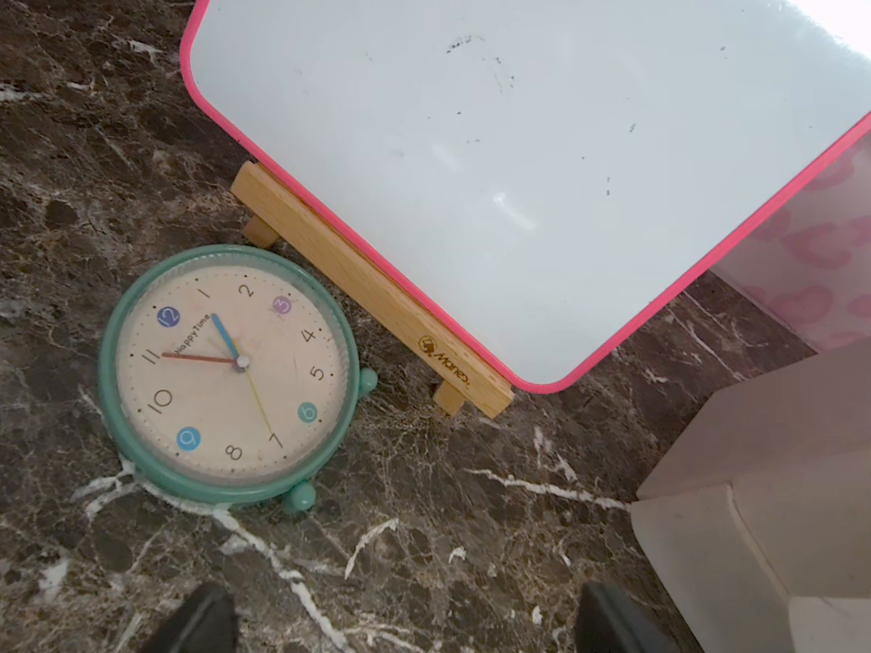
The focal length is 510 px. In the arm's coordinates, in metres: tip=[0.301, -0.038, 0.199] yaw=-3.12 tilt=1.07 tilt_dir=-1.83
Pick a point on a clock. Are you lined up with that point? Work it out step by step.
Clock: pixel (233, 370)
Spot straight below the gripper: (229, 628)
Offset right in the image ≈ -0.022 m
Offset up in the image ≈ 0.103 m
Image right, in the arm's axes = (cos(yaw), sin(yaw)) = (cos(-3.12), sin(-3.12)) = (-1.000, -0.022)
Image up, in the arm's axes = (-sin(yaw), cos(yaw)) = (0.022, -1.000)
Move = offset right · image right + offset up · image up = -0.022 · (-1.000, -0.022) + 0.103 · (0.022, -1.000) = (0.024, -0.103) m
Target = tip + move = (0.301, -0.038) + (0.024, -0.103) = (0.325, -0.141) m
Length of the move = √(0.024² + (-0.103)²) = 0.106 m
Lined up (within 0.02 m)? 0.106 ≥ 0.02, so no
